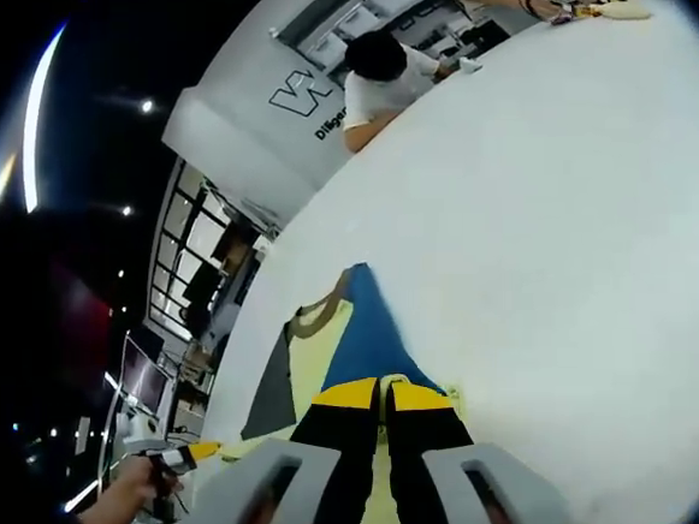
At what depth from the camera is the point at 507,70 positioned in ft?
1.179

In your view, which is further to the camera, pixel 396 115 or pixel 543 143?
pixel 396 115

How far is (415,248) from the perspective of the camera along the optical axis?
0.889 ft

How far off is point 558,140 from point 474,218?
13.3 cm

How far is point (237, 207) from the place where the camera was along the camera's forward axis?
2.459 m

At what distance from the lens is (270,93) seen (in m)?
2.121

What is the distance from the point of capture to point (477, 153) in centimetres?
27.9

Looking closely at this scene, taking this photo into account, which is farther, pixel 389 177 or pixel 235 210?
pixel 235 210

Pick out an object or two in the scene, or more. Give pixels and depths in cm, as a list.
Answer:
- garment (354, 337): 25.5 cm
- person (378, 78): 76.1 cm

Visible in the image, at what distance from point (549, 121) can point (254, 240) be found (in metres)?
2.775

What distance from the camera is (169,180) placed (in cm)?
316.1

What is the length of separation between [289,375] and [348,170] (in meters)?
0.721

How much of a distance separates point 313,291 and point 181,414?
15.217 ft

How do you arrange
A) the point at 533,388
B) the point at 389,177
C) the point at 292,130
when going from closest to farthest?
the point at 533,388
the point at 389,177
the point at 292,130

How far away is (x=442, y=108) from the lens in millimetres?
507

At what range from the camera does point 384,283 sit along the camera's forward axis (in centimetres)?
28.0

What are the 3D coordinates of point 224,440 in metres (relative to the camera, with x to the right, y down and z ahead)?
(-0.269, 0.365, 0.382)

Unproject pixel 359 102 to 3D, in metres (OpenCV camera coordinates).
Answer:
(0.026, -0.640, 0.878)
